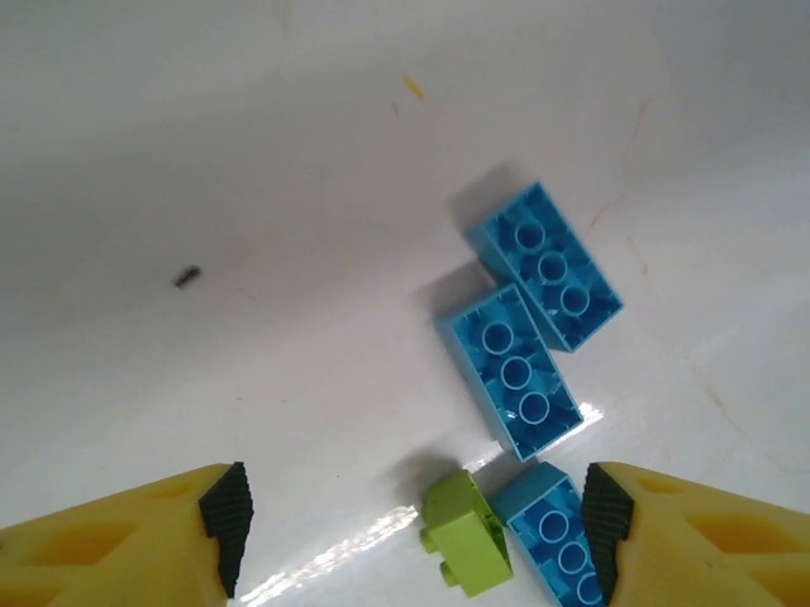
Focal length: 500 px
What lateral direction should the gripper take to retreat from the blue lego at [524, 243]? left
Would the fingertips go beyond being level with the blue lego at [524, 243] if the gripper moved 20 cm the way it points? Yes.
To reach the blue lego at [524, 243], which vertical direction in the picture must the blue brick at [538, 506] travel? up
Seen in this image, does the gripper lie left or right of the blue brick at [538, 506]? left
